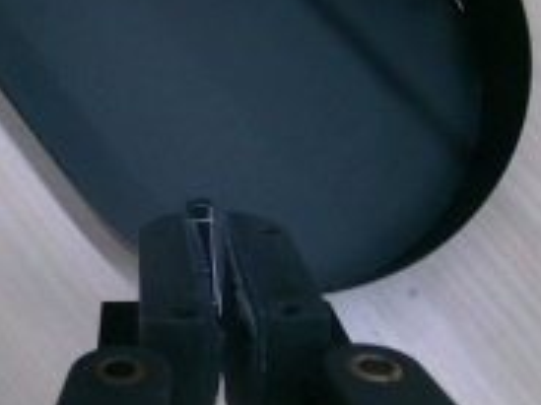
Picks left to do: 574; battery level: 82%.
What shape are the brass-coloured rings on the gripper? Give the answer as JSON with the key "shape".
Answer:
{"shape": "round"}
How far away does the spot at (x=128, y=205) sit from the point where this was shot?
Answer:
21.4 cm from the camera.
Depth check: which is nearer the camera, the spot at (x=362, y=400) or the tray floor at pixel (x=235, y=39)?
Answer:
The spot at (x=362, y=400) is closer.
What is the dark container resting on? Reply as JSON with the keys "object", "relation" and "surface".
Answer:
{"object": "dark container", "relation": "on", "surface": "pale surface with a faint wood-like grain"}
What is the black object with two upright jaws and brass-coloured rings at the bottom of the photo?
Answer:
It is the robot's gripper.
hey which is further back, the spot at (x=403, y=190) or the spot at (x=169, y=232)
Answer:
The spot at (x=403, y=190) sits farther back.
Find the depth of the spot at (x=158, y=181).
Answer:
That's 21.8 cm.
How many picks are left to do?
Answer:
There are 574 picks left to do.
